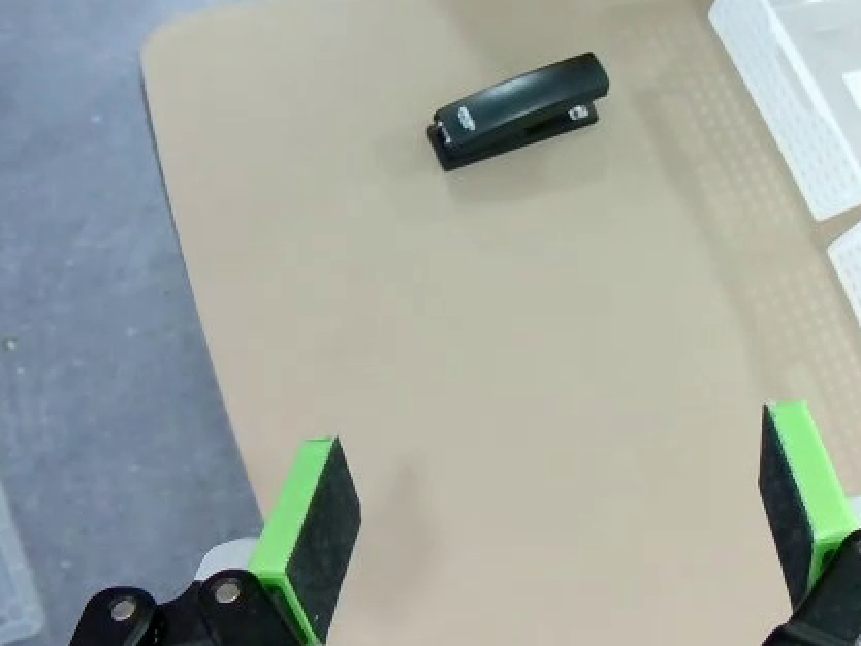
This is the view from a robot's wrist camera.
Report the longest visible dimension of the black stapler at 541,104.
Roughly 12.0 cm at its longest.

